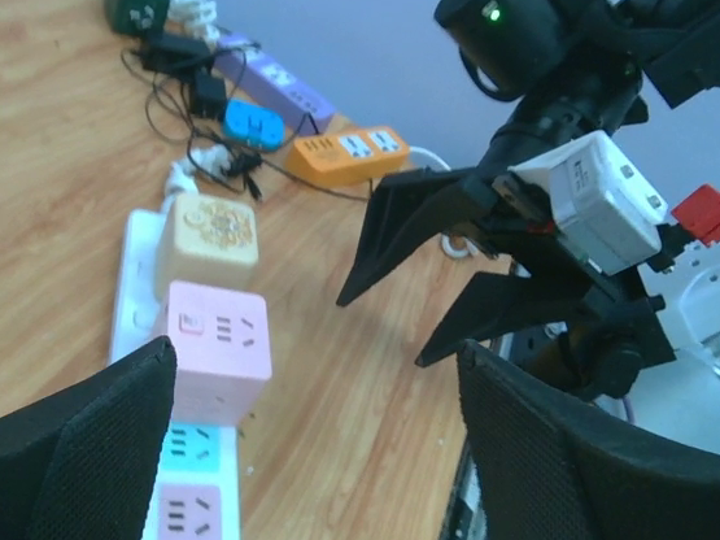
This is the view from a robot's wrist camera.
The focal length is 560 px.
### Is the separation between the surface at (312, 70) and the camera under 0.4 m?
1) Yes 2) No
2

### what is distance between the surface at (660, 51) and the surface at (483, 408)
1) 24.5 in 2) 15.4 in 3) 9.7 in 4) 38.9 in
3

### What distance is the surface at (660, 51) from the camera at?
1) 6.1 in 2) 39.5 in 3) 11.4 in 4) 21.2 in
3

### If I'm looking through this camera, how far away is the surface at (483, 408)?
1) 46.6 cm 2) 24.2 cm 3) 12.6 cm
3

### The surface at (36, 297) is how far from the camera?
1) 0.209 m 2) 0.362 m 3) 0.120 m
2

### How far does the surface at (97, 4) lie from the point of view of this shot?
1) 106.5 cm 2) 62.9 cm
2

